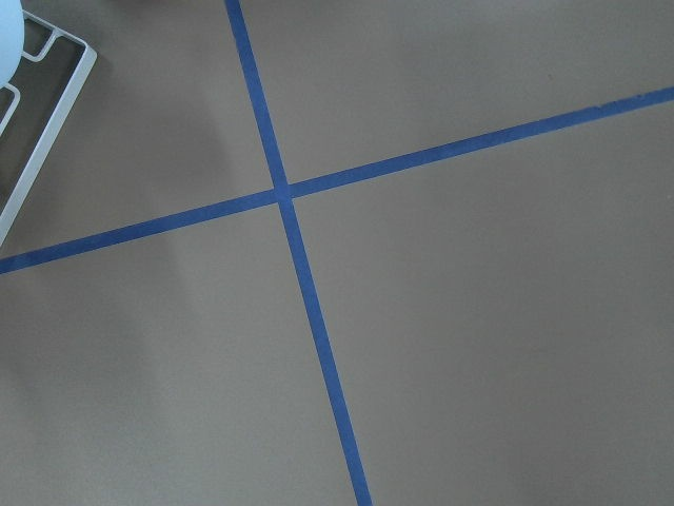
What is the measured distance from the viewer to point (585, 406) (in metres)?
0.351

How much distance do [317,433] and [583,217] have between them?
0.801 feet

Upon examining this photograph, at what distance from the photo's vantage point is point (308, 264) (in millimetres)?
344

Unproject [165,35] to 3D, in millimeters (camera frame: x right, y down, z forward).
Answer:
(-119, -153, 340)

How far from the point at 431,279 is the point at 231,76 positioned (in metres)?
0.200

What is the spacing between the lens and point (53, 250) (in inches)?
13.23

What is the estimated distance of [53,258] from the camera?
33.6cm

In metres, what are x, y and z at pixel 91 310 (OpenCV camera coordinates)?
(-0.170, 0.038, 0.337)

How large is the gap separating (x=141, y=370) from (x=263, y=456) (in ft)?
0.340

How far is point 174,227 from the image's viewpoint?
34.0 cm

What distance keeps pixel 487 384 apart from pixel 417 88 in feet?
0.708

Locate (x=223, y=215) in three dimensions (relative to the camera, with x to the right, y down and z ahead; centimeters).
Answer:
(-7.9, -2.8, 34.1)

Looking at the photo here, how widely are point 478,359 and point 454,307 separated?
4.1 cm

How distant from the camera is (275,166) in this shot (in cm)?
34.3

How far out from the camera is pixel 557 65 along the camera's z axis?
1.153 ft

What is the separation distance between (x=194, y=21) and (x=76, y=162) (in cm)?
12.7

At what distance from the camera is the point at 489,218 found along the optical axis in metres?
0.349

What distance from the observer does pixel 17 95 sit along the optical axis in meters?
0.331
